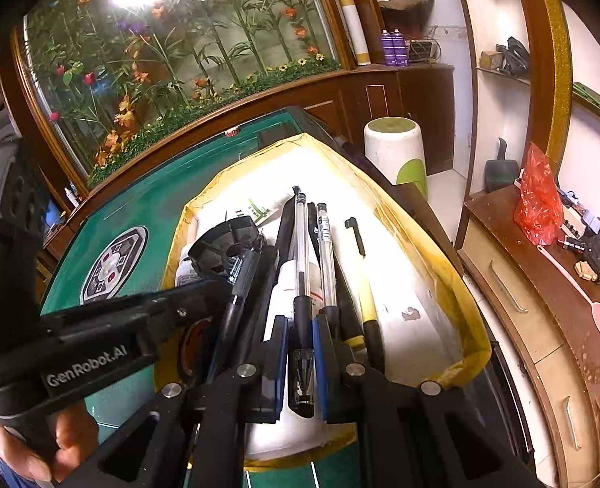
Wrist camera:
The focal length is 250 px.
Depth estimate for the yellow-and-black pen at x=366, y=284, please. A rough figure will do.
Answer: 6in
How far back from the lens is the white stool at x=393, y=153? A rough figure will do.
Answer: 38in
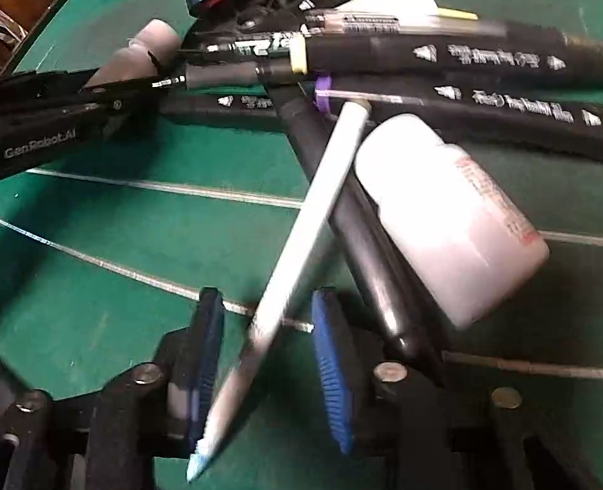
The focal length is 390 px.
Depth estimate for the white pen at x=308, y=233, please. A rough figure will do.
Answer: 5in
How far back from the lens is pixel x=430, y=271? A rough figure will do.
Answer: 4in
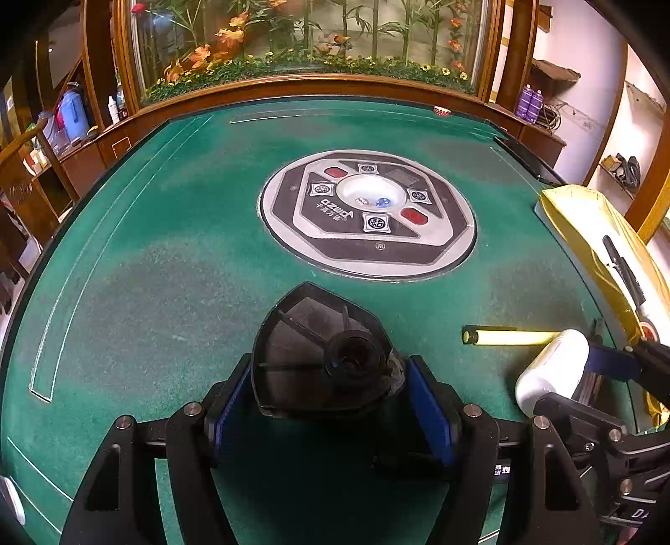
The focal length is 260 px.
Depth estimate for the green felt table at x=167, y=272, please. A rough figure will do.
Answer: 6in
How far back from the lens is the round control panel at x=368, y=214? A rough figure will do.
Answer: 8in
